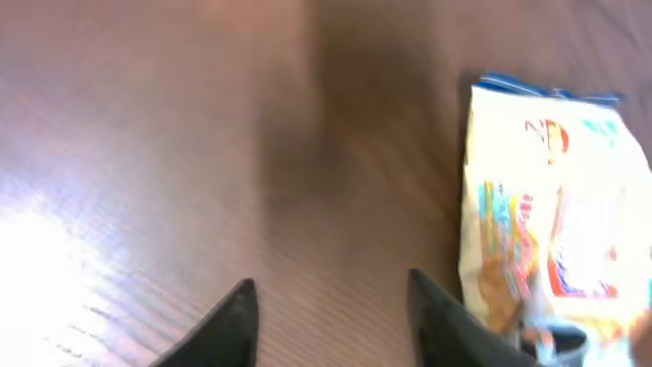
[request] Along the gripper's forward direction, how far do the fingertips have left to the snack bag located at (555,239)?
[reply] roughly 4.0 inches
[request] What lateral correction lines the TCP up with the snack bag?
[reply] right: 5.7 inches
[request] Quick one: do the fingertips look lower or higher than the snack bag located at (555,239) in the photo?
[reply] lower
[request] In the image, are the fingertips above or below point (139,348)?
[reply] above
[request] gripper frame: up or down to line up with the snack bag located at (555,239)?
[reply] down
